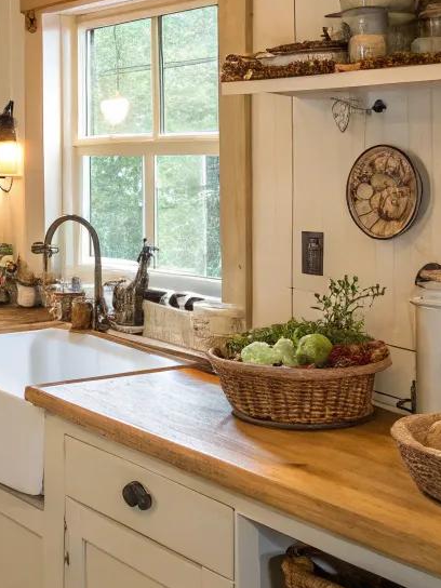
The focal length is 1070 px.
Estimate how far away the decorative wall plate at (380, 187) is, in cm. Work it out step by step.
Edges: (384, 144), (384, 242)
Real span ≈ 21.5 cm
Span in pixels = 242 - 144 = 98 px
Depth = focal length × real span / span in pixels = 1070 × 21.5 / 98 = 234.7 cm
